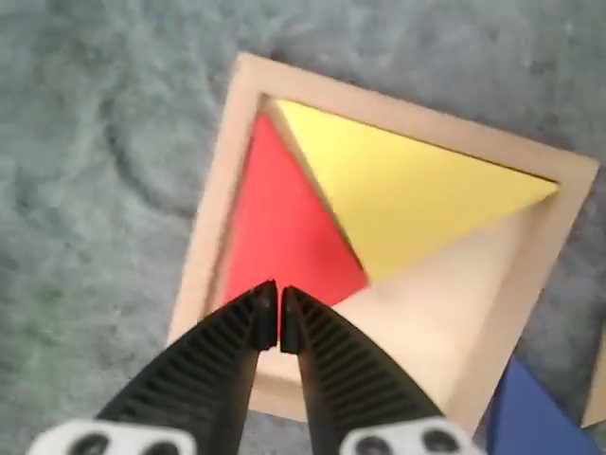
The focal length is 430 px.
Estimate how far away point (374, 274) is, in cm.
14.8
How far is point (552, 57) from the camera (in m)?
0.139
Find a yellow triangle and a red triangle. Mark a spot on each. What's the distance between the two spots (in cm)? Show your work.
Yellow triangle: pixel (402, 194), depth ≈ 14.2 cm
Red triangle: pixel (287, 241), depth ≈ 14.6 cm
Difference in the image plane ≈ 4.1 cm
Depth difference = 14.6 − 14.2 = 0.4 cm
Straight-line distance = √(difference in the image plane² + depth difference²) = √(4.1² + 0.4²) = 4.1 cm
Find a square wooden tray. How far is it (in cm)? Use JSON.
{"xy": [490, 326], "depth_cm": 16.1}
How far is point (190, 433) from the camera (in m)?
0.075
